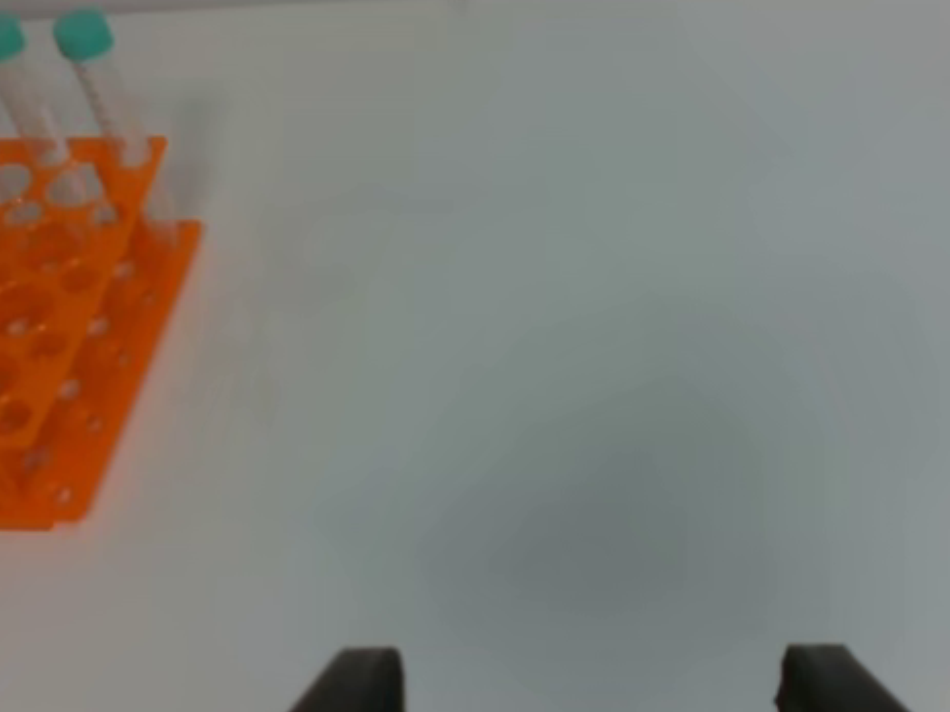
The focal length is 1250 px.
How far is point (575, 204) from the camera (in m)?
0.56
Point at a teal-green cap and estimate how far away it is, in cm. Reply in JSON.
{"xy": [83, 33], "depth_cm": 46.9}
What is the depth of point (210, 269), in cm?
55.0
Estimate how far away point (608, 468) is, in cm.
46.8
